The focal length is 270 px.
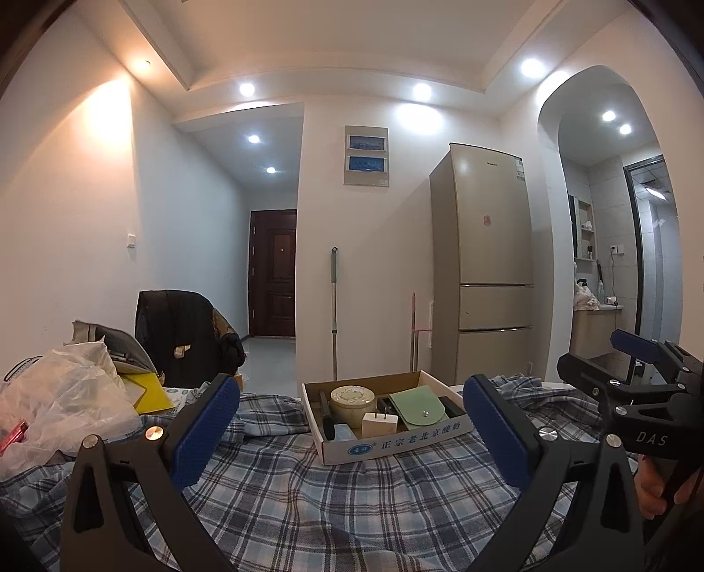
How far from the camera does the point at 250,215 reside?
14.284 feet

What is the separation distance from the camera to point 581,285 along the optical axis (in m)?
1.62

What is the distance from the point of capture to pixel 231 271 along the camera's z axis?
366.0 centimetres

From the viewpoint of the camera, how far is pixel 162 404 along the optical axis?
33.3 cm

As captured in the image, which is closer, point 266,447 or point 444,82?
point 266,447

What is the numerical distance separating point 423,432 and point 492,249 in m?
1.30

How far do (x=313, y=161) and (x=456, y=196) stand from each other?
1.05 metres

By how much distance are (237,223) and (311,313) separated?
2794 millimetres

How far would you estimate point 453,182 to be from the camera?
4.392 feet

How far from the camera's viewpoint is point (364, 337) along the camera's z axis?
5.987 feet

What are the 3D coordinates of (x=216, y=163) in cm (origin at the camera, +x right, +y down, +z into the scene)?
(-172.0, -169.4, 282.7)

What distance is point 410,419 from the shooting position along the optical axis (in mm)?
357

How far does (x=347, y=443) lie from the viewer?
11.55 inches

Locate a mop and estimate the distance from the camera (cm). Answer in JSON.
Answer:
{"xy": [335, 308], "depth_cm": 180.4}

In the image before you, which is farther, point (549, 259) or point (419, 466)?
point (549, 259)

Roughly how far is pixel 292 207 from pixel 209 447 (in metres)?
4.67

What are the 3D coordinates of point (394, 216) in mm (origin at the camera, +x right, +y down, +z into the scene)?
(299, -560, 1812)

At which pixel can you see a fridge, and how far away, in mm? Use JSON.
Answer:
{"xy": [484, 273], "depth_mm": 1346}

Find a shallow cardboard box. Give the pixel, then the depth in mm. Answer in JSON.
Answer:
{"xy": [396, 442], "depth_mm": 312}

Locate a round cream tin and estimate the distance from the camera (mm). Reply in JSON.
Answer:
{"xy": [352, 398], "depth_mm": 392}

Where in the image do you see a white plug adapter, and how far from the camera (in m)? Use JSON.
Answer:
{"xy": [379, 425], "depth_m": 0.323}

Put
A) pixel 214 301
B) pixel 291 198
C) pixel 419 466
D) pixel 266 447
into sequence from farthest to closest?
pixel 291 198
pixel 214 301
pixel 266 447
pixel 419 466

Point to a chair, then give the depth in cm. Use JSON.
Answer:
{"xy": [185, 335], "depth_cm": 126.7}
